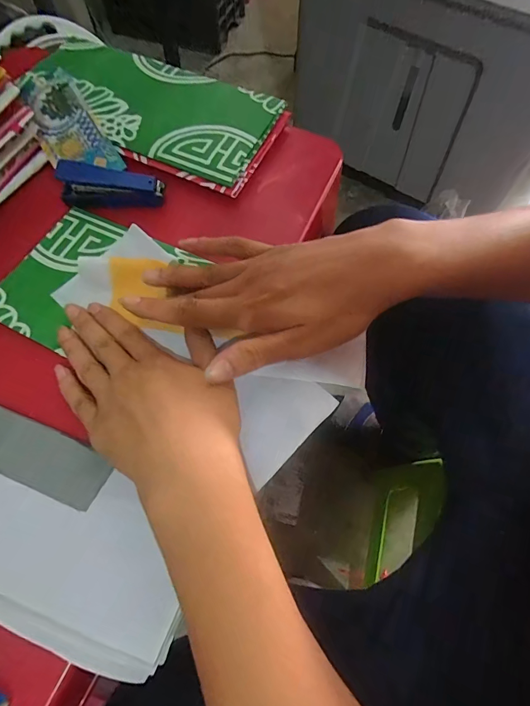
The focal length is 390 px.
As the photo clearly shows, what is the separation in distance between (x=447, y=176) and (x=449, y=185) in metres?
0.037

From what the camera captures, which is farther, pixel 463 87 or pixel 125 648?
pixel 463 87

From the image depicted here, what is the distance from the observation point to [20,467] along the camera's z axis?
0.859 ft

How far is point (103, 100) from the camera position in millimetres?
396

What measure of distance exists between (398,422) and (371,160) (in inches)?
28.89

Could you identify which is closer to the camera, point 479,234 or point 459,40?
point 479,234

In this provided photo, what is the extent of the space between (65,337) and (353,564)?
628mm

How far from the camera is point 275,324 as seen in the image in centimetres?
25.9

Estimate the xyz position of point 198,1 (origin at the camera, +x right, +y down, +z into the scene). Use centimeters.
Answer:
(-20.2, -107.6, 117.9)

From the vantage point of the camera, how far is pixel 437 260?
248mm

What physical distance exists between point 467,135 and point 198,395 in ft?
3.298

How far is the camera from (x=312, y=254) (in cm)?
26.4

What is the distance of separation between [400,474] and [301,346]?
21.71 inches

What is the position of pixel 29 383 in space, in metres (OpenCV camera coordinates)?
(-0.182, 0.024, 0.299)

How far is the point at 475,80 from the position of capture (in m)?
0.745

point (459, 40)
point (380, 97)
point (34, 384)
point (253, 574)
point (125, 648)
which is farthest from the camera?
point (380, 97)

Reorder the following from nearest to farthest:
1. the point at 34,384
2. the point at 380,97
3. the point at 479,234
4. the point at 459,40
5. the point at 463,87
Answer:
the point at 479,234, the point at 34,384, the point at 459,40, the point at 463,87, the point at 380,97

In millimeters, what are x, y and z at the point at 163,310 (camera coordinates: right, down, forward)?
(-72, -30, 275)

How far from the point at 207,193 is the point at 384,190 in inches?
31.29

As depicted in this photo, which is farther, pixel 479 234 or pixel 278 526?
pixel 278 526

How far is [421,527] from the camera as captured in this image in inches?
27.36

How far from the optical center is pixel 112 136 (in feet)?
1.248

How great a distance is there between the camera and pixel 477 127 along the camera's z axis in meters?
0.879
